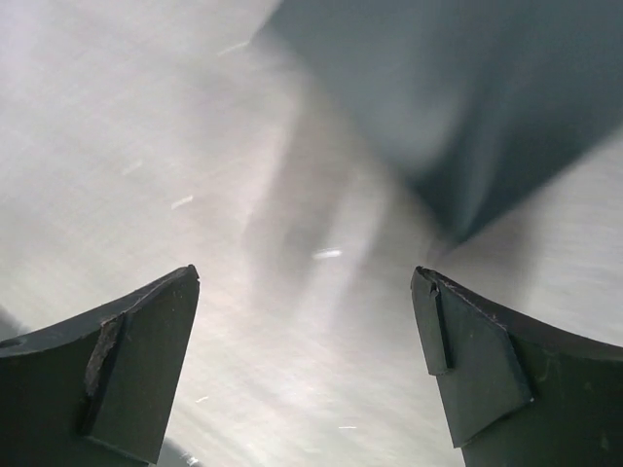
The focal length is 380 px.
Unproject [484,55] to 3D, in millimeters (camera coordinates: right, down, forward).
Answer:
(58, -60, 127)

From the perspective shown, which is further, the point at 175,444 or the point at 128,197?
the point at 175,444

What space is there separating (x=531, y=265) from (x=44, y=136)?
25.8cm

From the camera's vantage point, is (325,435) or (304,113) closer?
(304,113)

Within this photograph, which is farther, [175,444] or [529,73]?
[175,444]

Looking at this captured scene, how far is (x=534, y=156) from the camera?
0.130 m

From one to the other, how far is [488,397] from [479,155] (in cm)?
8.4

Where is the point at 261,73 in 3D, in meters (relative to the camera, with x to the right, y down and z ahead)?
(-0.022, -0.067, 0.158)

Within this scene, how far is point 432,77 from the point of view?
0.135 metres

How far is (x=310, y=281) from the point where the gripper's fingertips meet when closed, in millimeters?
30

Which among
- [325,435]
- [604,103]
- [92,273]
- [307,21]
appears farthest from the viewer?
[92,273]

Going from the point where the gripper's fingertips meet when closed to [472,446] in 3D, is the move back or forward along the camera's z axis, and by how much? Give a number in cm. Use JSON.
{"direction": "back", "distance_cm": 5.2}

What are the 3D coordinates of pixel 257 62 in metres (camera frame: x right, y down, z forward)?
(-0.023, -0.071, 0.158)

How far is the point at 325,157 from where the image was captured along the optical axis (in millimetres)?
159

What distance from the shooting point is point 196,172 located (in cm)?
18.6

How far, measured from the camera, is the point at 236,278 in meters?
0.196

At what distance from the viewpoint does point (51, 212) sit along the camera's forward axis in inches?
9.30

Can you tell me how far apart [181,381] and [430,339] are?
17.1 cm

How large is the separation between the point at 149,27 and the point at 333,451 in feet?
0.759

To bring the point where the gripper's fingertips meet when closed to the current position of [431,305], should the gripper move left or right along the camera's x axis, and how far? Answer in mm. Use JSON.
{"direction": "right", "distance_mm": 43}

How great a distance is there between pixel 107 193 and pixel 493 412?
21.1 cm

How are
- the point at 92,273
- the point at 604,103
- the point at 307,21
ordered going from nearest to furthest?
the point at 604,103 → the point at 307,21 → the point at 92,273

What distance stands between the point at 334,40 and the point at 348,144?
3.9 centimetres

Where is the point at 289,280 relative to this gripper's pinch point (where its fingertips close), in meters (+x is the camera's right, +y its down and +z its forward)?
(-0.008, 0.005, 0.034)

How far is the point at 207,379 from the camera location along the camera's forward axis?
22.6cm

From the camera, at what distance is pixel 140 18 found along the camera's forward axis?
0.566 feet

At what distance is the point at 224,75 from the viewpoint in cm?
16.5
